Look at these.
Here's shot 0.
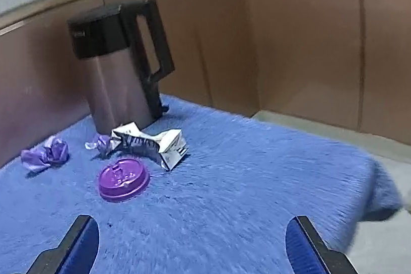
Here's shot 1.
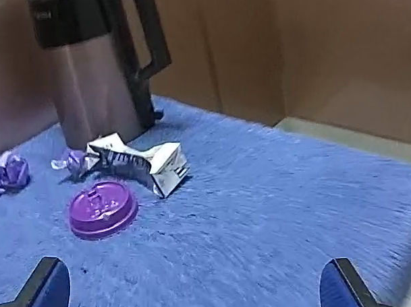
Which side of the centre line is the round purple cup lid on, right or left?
Left
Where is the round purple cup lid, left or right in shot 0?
Left
